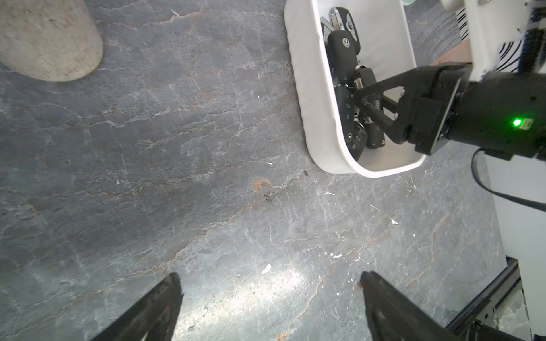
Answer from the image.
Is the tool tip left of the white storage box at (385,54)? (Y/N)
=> Y
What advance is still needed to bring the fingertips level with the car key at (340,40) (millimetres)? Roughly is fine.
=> Around 224 millimetres
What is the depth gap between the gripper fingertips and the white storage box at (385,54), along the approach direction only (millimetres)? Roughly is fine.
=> Around 261 millimetres
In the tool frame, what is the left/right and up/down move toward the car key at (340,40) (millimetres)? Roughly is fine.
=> Right by 88 millimetres, up by 118 millimetres
